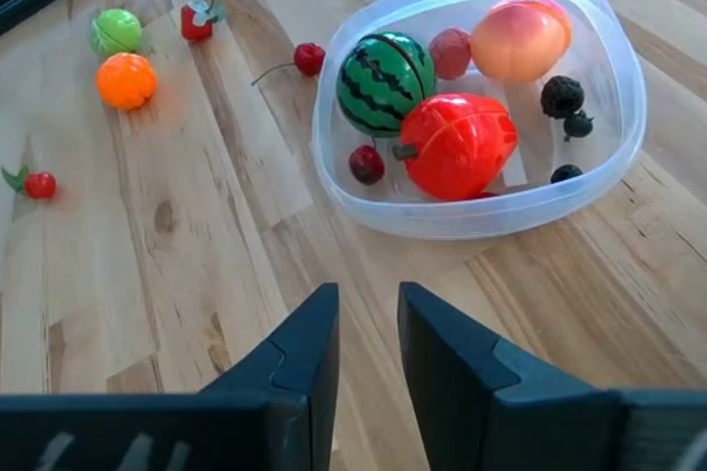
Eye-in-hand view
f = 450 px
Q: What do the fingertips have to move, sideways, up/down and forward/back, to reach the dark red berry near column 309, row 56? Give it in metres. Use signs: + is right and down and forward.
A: -0.028, -0.058, 0.293
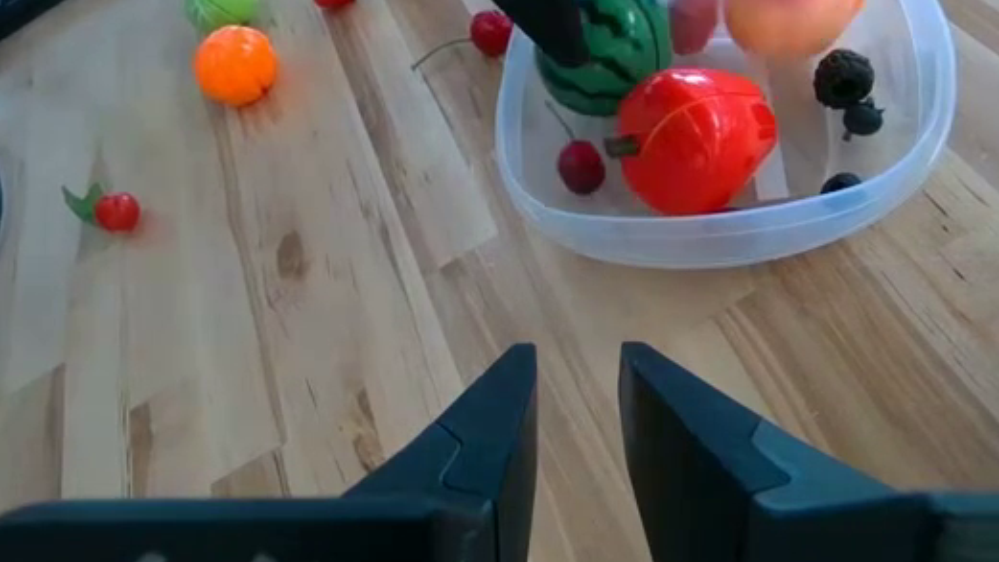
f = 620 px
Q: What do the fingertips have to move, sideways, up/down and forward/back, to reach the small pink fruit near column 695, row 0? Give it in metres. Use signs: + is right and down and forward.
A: 0.072, -0.070, 0.230
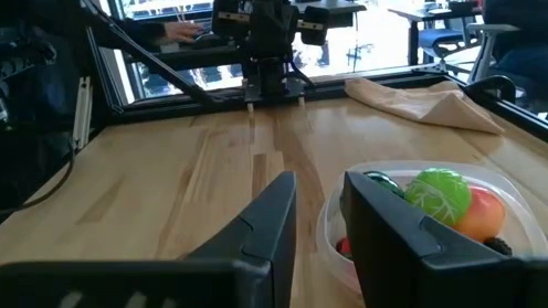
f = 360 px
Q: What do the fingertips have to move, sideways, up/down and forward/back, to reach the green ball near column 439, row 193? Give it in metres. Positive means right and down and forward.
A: 0.116, 0.103, 0.166
